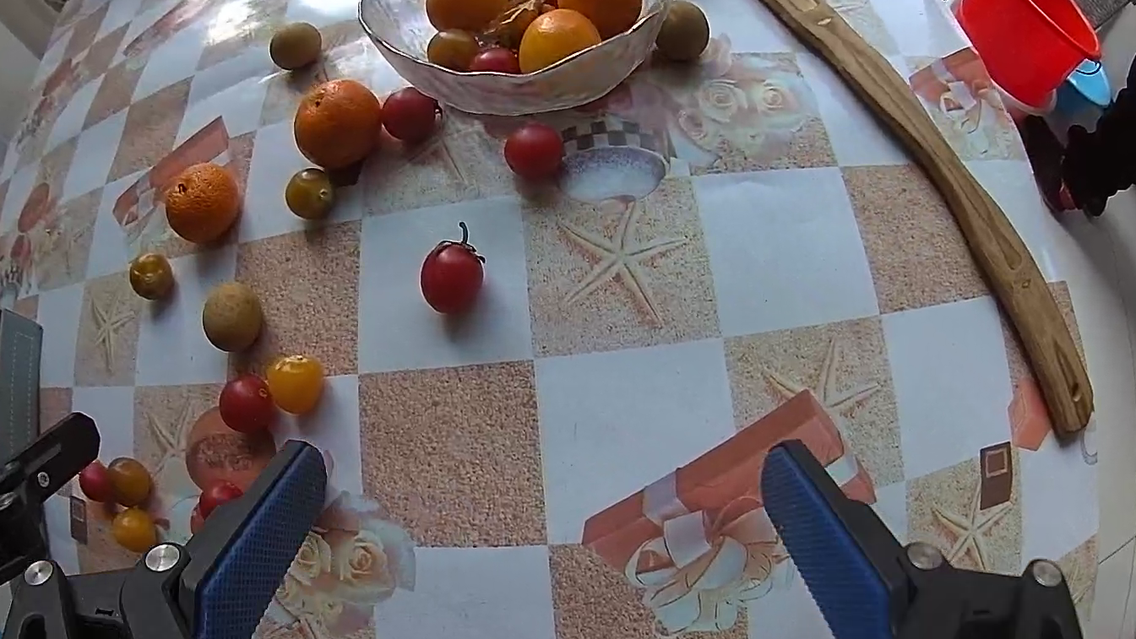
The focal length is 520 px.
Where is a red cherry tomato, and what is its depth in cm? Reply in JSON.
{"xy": [453, 268], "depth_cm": 17.2}
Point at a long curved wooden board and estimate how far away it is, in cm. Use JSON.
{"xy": [936, 157], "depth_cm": 16.9}
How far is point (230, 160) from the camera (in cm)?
22.4
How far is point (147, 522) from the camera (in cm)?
16.6
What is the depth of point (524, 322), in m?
0.182
